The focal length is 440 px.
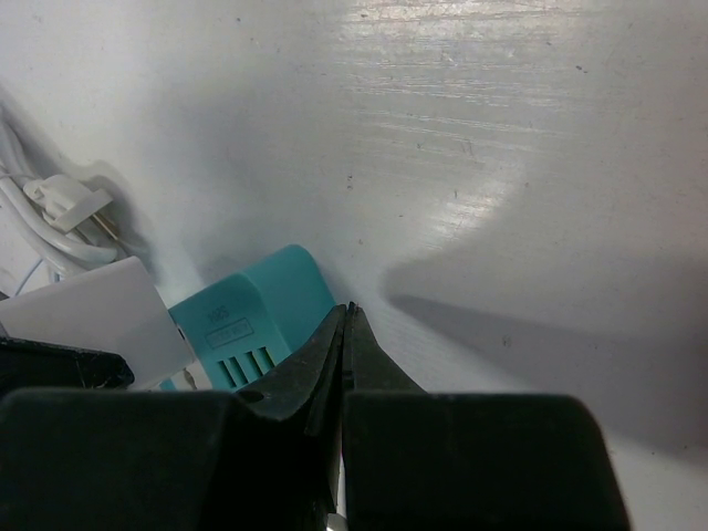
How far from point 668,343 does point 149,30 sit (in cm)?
22.3

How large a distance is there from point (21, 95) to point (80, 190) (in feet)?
0.341

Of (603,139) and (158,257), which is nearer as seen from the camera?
(603,139)

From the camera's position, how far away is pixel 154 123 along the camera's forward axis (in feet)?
0.674

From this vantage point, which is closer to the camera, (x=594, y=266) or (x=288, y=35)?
(x=594, y=266)

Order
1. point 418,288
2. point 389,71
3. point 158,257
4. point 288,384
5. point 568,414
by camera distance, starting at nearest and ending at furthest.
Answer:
point 568,414
point 288,384
point 389,71
point 418,288
point 158,257

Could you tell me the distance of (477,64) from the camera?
116 mm

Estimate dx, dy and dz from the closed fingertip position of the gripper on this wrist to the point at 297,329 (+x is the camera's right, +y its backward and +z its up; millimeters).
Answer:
(-19, -10, -6)

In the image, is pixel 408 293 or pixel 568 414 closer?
pixel 568 414

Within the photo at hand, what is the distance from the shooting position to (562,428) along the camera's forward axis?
0.032 metres

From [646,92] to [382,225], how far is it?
8.3cm

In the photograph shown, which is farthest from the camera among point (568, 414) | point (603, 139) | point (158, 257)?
point (158, 257)

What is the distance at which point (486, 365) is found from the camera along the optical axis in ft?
0.480

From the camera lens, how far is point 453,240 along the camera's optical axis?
5.43 inches

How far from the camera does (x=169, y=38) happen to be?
18.0cm

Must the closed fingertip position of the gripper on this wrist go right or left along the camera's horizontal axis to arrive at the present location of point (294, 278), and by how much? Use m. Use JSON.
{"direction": "left", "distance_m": 0.020}

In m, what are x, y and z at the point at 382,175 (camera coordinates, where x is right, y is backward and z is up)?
(0.006, -0.144, 0.029)

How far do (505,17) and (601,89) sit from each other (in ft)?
0.098

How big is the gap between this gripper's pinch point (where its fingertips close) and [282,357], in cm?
3.0

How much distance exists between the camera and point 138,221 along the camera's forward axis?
24.4cm

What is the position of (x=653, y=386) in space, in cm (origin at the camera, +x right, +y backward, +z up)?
(8.0, -11.8, -3.4)

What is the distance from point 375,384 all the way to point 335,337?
3.2cm

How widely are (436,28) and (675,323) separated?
0.329ft

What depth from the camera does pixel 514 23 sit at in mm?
108

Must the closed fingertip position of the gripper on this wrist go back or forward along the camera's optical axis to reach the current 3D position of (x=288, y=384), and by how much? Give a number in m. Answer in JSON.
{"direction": "back", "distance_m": 0.067}

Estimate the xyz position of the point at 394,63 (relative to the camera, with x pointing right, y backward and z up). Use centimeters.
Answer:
(0.9, -12.9, 5.9)

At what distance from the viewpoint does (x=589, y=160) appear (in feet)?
0.357
